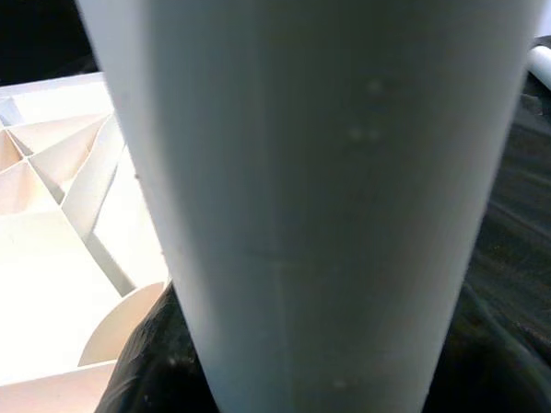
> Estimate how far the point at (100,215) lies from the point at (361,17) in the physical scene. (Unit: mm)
approx. 255 millimeters
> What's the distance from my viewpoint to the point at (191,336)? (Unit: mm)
approx. 60 millimeters
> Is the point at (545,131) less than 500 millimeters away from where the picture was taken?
yes
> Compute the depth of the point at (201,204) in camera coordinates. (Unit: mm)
approx. 49 millimeters
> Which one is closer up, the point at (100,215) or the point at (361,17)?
the point at (361,17)
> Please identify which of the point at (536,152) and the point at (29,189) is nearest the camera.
the point at (29,189)
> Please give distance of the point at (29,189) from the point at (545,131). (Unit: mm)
approx. 438 millimeters
